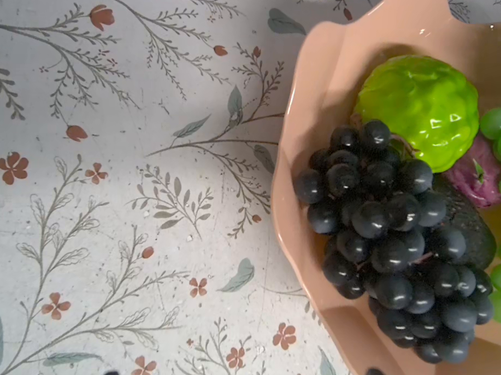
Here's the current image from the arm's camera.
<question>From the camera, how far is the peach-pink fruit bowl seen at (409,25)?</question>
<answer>25 centimetres</answer>
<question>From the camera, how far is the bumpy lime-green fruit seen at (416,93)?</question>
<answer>22 centimetres</answer>
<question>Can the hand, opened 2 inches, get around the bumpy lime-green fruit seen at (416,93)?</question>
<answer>no</answer>
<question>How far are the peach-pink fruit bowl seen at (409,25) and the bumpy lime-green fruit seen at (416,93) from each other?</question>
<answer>6 centimetres</answer>
